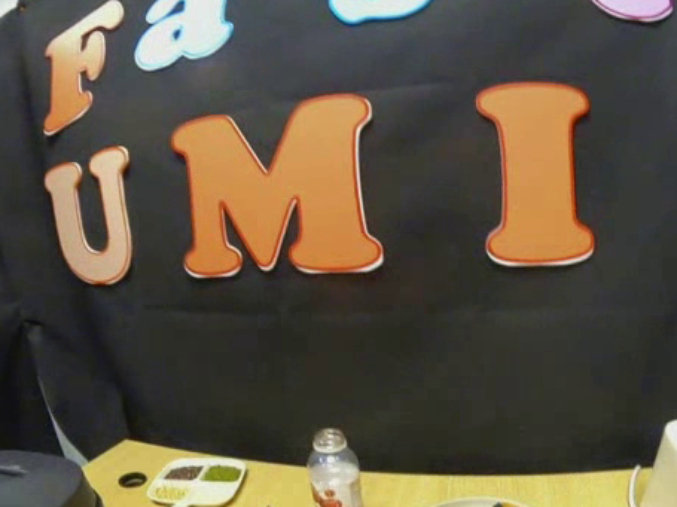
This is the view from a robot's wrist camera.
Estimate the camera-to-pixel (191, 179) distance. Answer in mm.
794 mm
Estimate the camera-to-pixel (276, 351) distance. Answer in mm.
791 mm
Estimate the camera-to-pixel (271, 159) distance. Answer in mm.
748 mm
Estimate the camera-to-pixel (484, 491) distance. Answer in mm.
609 mm
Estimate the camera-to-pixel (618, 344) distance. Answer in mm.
610 mm
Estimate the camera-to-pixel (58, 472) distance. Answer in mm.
413 mm
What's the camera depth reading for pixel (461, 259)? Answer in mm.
680 mm
